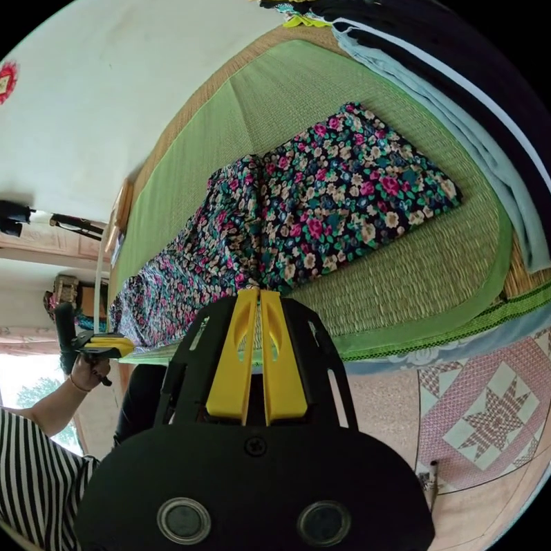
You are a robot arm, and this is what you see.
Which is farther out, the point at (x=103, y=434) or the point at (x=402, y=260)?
When the point at (x=103, y=434) and the point at (x=402, y=260) are compared by camera distance, the farther is the point at (x=103, y=434).
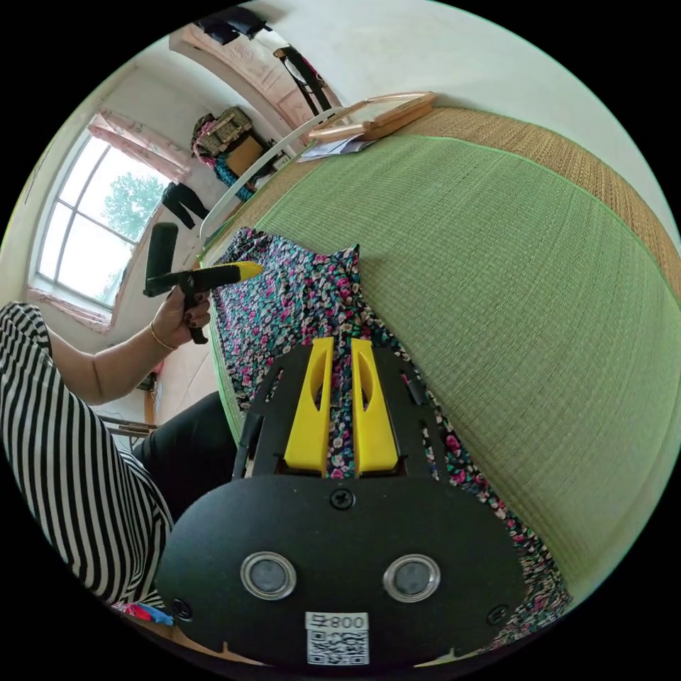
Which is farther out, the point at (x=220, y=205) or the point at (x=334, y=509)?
When the point at (x=220, y=205) and the point at (x=334, y=509) are compared by camera distance, the farther is the point at (x=220, y=205).
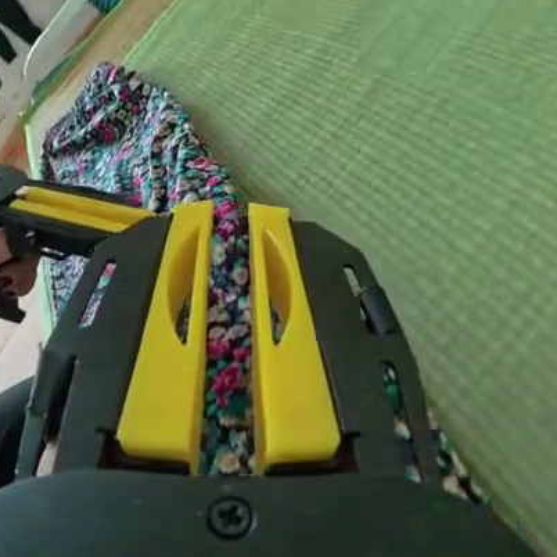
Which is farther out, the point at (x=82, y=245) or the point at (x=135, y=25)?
When the point at (x=82, y=245) and the point at (x=135, y=25) are compared by camera distance, the farther is the point at (x=135, y=25).
